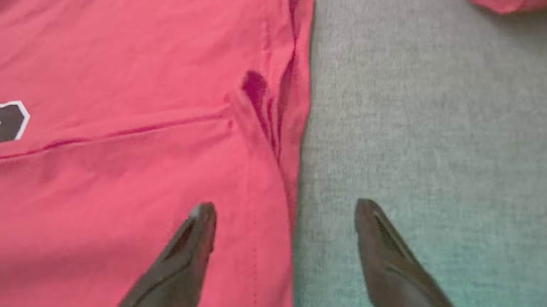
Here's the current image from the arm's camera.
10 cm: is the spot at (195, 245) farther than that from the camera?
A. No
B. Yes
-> A
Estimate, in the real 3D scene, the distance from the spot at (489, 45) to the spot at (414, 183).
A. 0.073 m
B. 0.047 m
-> A
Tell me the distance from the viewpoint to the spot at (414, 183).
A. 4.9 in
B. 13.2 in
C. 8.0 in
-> A
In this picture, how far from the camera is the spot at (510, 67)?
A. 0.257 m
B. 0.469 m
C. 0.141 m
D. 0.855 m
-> C
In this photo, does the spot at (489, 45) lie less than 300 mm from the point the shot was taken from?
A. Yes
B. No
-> A
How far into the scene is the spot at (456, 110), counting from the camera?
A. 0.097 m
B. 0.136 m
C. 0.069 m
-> B
